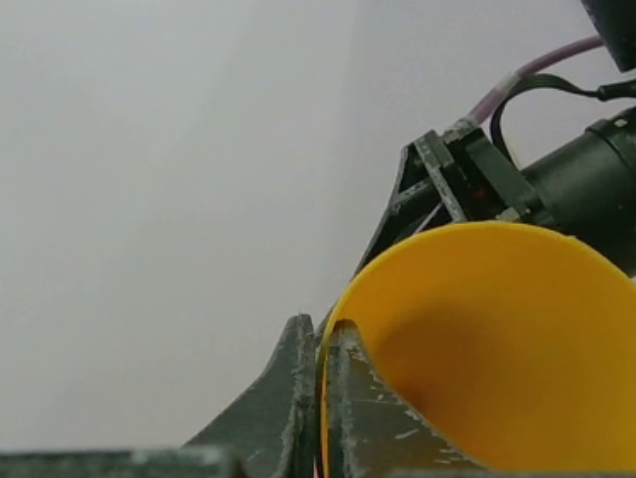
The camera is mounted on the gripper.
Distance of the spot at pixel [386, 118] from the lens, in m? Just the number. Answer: 0.718
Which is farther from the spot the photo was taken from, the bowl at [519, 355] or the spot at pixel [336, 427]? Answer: bowl at [519, 355]
